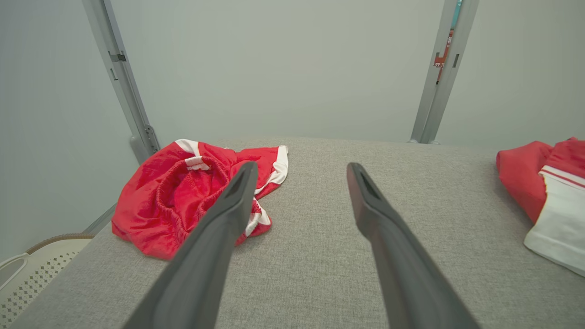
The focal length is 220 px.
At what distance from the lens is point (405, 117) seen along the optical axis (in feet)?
2.236

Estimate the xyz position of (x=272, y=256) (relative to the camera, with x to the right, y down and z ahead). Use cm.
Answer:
(-1.9, 9.5, 21.6)

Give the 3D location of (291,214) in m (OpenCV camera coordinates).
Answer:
(-0.001, 0.066, 0.259)

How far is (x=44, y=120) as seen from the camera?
48.3 cm

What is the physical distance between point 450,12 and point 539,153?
454 millimetres

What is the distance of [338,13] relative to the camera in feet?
1.887

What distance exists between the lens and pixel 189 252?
0.211 ft

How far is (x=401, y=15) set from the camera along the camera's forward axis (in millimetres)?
555

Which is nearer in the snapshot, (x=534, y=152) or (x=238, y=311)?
(x=238, y=311)

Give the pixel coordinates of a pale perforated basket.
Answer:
(28, 274)

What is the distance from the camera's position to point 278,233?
238 mm

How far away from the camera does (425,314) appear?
51mm

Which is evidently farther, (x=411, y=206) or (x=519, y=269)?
(x=411, y=206)

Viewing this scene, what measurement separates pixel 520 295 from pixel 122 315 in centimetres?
33.3

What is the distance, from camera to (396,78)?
63.1cm

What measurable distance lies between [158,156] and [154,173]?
0.080 feet

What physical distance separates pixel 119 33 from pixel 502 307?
1.026 m

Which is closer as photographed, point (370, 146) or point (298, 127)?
point (370, 146)
